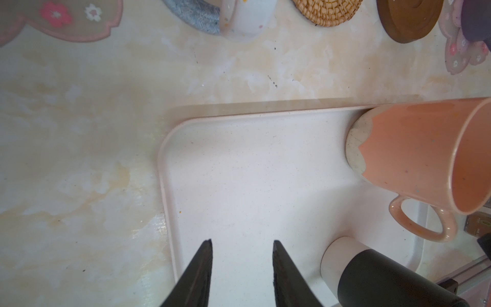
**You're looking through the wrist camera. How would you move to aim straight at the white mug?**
right: 1mm, up: 103mm

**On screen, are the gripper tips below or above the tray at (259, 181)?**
below

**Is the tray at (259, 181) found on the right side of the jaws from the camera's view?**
yes

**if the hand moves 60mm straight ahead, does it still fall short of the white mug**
no

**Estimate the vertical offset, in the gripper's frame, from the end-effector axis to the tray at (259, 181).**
down: 20mm

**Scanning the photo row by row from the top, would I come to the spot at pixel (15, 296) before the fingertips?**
no

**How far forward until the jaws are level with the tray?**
85mm

